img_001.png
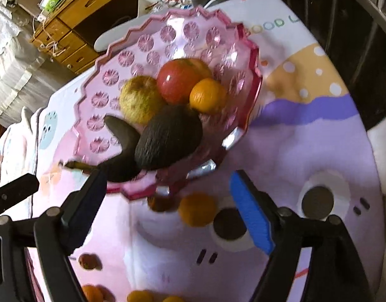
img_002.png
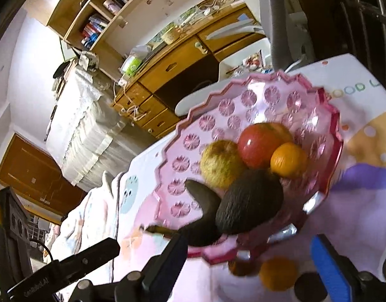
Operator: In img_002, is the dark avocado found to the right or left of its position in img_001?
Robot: Right
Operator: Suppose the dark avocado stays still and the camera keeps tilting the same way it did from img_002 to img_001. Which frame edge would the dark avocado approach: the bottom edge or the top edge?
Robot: The top edge
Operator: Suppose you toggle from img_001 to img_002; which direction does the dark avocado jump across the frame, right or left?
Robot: Right
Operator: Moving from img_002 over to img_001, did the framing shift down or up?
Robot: Down
